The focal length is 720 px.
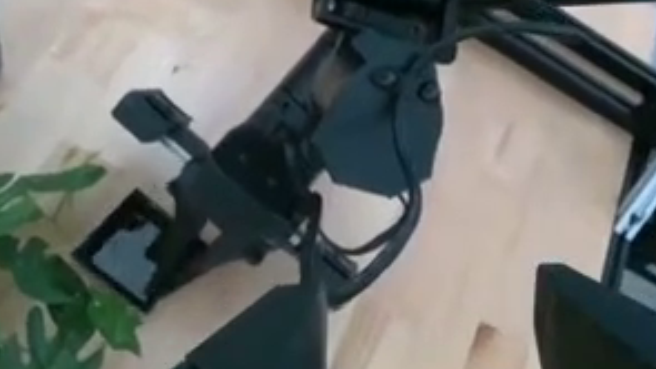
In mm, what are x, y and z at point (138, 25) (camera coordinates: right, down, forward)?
(-144, -122, 554)

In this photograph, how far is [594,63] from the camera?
694 millimetres

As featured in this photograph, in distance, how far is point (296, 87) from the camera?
41.7 centimetres

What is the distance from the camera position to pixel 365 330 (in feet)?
1.697

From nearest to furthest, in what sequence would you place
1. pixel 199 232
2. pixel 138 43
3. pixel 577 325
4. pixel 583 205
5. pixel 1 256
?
pixel 577 325 < pixel 1 256 < pixel 199 232 < pixel 138 43 < pixel 583 205

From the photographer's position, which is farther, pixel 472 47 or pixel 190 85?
pixel 472 47

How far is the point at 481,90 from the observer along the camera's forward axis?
644 millimetres

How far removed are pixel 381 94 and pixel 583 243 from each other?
1.128 ft

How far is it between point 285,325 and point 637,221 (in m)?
0.617

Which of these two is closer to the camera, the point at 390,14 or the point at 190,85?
the point at 390,14

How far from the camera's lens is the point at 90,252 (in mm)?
473

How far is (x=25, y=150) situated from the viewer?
0.488 m

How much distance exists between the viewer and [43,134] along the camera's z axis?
496 millimetres

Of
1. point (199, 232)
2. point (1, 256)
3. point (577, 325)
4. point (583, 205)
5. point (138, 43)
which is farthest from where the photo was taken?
point (583, 205)

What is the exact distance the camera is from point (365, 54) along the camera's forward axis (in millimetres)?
348

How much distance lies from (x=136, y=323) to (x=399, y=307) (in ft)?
0.675

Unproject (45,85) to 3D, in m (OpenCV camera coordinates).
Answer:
(-0.198, -0.070, 0.511)

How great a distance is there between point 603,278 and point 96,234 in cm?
41.0

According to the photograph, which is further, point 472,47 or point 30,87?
point 472,47

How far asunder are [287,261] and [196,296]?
7.0cm

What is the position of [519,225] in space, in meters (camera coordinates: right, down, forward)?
(0.161, 0.034, 0.599)

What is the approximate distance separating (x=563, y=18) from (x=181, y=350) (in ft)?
1.564

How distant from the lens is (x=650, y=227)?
777mm
